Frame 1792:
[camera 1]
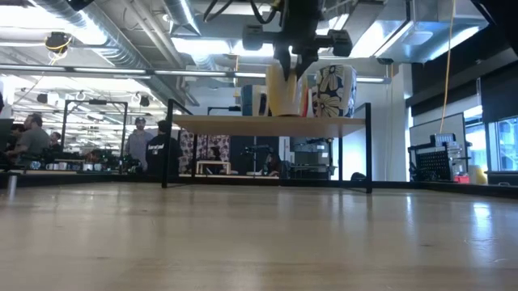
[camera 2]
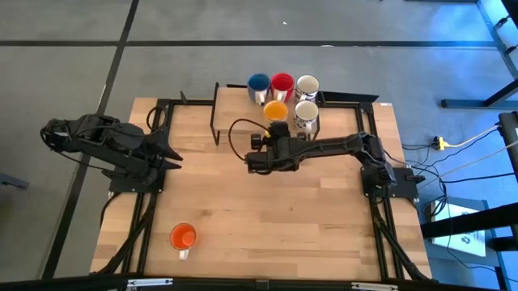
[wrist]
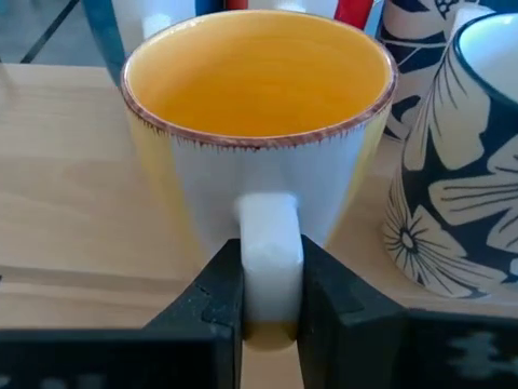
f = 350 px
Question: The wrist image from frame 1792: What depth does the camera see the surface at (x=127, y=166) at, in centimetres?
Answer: 22.0 cm

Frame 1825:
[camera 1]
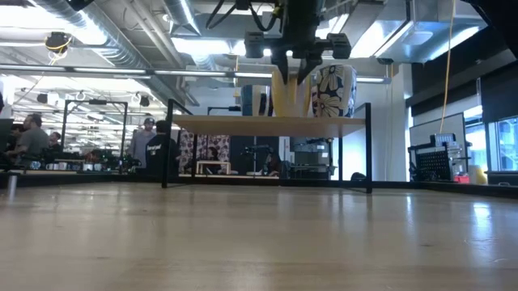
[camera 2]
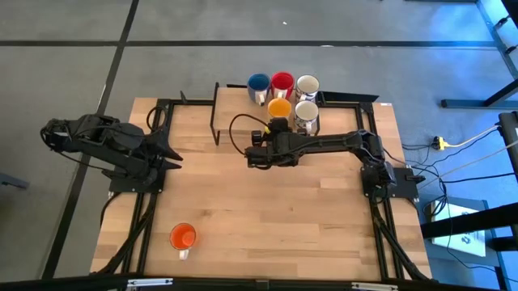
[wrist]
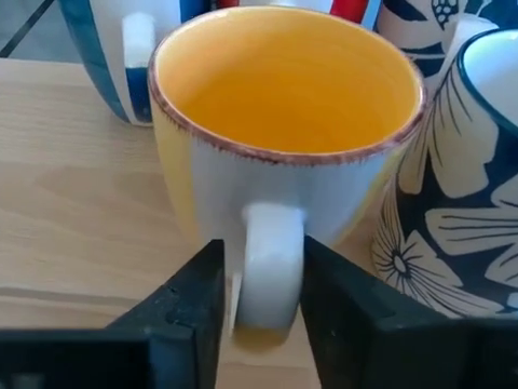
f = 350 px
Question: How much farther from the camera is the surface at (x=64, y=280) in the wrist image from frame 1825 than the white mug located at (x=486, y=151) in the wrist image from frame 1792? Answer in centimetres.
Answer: 4.0 cm

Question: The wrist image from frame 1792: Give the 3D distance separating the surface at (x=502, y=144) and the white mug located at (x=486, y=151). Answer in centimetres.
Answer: 0.5 cm

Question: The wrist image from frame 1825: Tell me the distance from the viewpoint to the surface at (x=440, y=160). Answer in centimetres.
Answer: 12.5 cm

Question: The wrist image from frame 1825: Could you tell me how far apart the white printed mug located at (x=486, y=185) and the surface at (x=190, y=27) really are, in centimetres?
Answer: 11.1 cm

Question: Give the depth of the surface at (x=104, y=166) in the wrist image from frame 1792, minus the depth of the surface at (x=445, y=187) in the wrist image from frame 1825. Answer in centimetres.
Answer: 9.2 cm

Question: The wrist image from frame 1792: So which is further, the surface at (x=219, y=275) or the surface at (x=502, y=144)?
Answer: the surface at (x=502, y=144)

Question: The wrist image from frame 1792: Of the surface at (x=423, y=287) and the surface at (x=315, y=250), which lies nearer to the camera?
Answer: the surface at (x=315, y=250)

